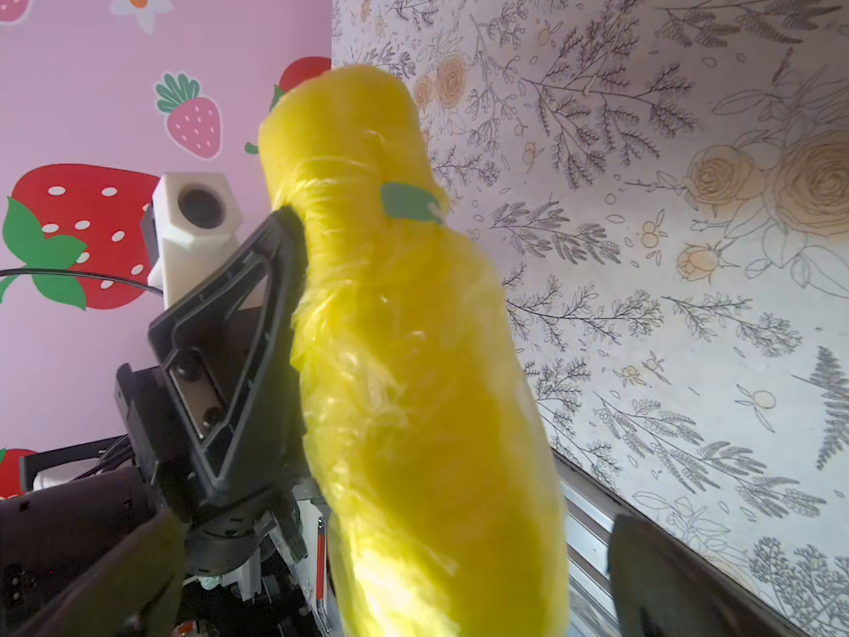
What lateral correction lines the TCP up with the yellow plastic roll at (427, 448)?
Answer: 0.8cm right
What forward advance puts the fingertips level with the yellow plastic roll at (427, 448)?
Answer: 1.2cm
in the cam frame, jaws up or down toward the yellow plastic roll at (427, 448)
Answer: up
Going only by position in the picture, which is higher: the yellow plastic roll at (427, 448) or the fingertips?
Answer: the yellow plastic roll at (427, 448)
